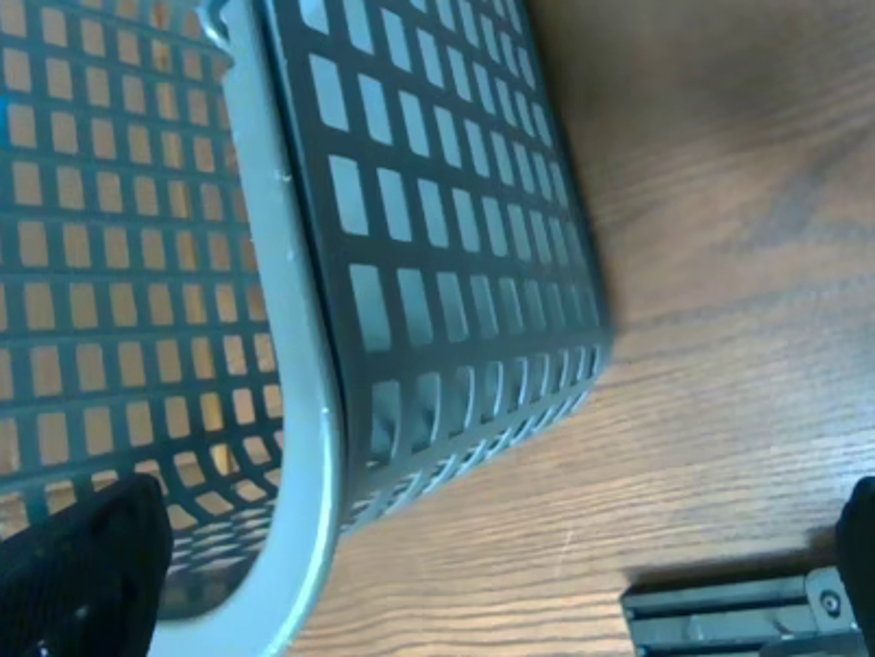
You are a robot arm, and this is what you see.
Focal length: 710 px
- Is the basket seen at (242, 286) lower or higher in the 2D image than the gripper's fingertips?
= higher
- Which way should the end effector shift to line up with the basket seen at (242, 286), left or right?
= left
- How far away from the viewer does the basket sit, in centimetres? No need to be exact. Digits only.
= 43
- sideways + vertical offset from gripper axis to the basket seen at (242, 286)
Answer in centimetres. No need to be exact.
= 16 left / 13 down
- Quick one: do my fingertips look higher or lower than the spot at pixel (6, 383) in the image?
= lower
